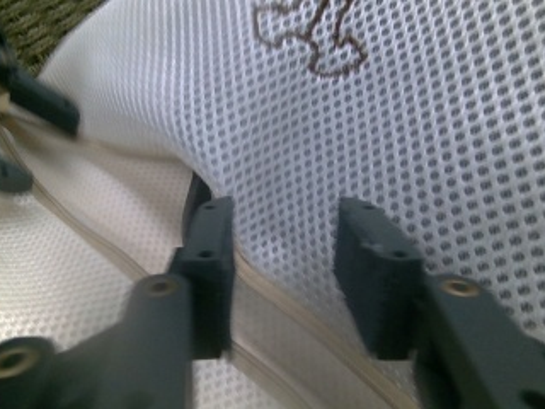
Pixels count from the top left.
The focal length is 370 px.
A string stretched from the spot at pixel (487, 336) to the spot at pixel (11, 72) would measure 246 mm.
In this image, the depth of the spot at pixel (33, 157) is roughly 210 mm.
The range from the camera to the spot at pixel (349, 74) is 146 mm.
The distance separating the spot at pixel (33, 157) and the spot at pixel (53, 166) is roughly 15 mm.
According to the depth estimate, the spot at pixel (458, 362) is 61 mm from the camera.
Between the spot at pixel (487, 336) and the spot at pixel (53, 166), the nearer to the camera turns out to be the spot at pixel (487, 336).
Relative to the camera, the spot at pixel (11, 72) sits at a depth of 198 mm.
